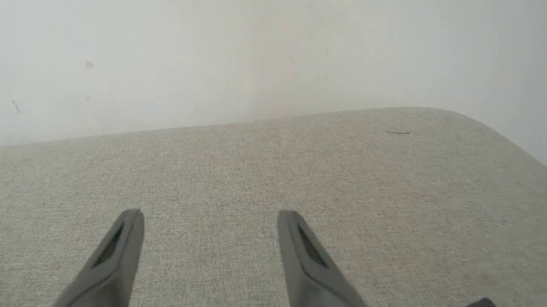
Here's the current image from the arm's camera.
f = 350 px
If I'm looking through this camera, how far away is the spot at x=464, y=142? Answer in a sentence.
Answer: The range from the camera to the spot at x=464, y=142 is 14 inches.
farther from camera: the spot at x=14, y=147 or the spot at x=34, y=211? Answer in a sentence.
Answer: Between the spot at x=14, y=147 and the spot at x=34, y=211, the object deeper in the scene is the spot at x=14, y=147.
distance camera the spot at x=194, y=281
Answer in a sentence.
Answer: From the viewpoint of this photo, the spot at x=194, y=281 is 7 inches away.
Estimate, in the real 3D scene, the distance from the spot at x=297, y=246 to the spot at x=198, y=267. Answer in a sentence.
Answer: Measured in 3D, the distance from the spot at x=297, y=246 to the spot at x=198, y=267 is 5 inches.
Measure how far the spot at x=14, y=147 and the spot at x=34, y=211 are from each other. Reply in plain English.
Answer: Straight-line distance, the spot at x=14, y=147 to the spot at x=34, y=211: 6 inches.
